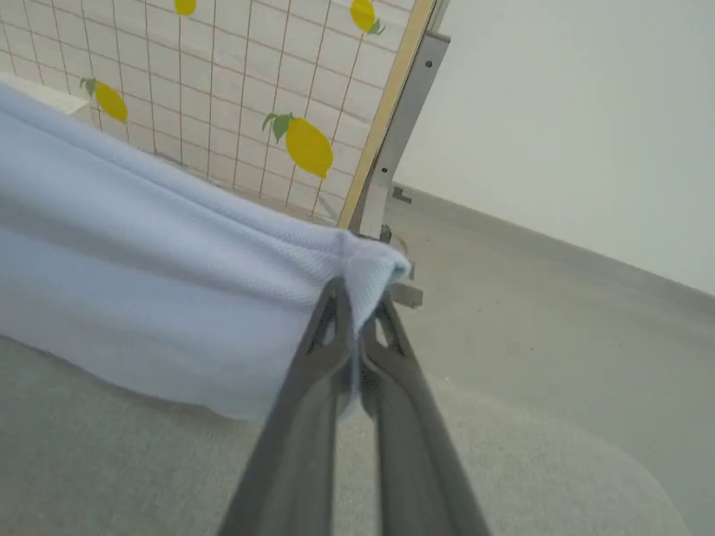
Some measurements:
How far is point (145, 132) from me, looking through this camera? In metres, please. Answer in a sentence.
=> Measured from the camera, point (145, 132) is 0.703 m away.
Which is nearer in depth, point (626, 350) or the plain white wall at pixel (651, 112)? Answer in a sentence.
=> Between point (626, 350) and the plain white wall at pixel (651, 112), the one more in the foreground is the plain white wall at pixel (651, 112).
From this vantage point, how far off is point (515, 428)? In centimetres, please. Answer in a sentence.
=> From the lens, point (515, 428) is about 29.2 cm away.
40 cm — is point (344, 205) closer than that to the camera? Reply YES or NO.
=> NO.
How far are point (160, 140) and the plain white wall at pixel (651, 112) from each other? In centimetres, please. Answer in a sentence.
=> A string stretched from point (160, 140) to the plain white wall at pixel (651, 112) would measure 82.3 cm.
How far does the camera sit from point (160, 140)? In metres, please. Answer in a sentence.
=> The depth of point (160, 140) is 0.708 m.
